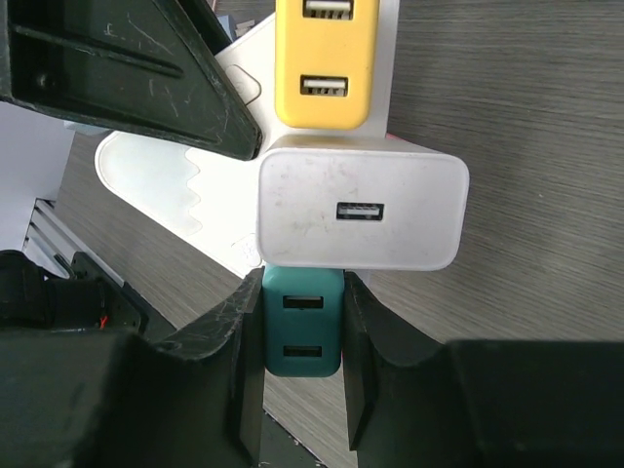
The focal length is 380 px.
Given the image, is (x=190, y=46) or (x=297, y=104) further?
(x=190, y=46)

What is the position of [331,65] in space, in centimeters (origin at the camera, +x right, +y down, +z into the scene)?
(0.5, -4.4, 10.0)

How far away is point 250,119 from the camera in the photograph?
139 mm

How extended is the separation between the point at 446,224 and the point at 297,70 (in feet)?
0.18

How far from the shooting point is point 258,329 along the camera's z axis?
0.10 metres

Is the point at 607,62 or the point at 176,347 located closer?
the point at 176,347

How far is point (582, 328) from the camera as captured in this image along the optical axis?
20.2 cm

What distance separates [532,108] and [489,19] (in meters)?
0.07

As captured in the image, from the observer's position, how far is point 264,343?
0.353 ft

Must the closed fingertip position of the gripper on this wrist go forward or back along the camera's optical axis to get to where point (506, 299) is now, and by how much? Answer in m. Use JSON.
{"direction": "forward", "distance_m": 0.076}

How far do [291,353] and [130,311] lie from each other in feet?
1.27

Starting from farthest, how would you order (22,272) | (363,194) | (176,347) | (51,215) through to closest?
(51,215), (22,272), (363,194), (176,347)

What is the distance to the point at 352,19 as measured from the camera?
0.318 feet

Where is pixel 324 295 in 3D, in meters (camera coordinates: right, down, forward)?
(0.003, 0.019, 0.117)

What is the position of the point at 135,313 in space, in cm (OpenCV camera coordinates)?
(-20.6, 9.2, 43.8)

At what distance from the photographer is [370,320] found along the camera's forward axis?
9.3cm

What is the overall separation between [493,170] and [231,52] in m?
0.18

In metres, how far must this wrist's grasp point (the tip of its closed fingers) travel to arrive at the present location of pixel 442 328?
0.14

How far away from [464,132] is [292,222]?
0.634ft

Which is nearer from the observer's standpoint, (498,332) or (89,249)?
(498,332)

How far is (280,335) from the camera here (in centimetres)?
11.9

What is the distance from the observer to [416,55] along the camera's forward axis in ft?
0.90

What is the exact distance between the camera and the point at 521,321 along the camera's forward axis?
21.9cm

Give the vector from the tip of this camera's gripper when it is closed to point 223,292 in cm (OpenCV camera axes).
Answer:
(-8.4, 3.9, 21.8)

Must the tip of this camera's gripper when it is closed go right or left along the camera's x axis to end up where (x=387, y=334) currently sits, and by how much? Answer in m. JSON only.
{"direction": "right", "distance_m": 0.019}

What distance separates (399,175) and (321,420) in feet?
0.82

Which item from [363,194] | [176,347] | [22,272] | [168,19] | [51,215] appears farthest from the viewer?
[51,215]
